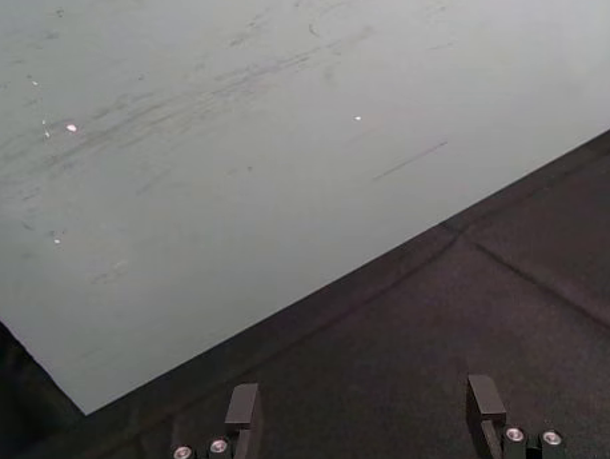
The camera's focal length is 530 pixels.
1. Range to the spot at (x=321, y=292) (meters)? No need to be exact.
I'd say 0.59 m.
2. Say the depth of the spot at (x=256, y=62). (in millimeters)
Maybe 619 mm.
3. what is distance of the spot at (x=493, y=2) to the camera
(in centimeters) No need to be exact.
I'd estimate 63 cm.
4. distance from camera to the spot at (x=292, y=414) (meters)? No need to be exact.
Around 0.44 m.
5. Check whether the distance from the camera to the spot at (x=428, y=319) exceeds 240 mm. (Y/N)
Y
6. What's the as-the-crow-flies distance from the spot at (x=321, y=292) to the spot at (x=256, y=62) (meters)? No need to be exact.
0.28 m or so.
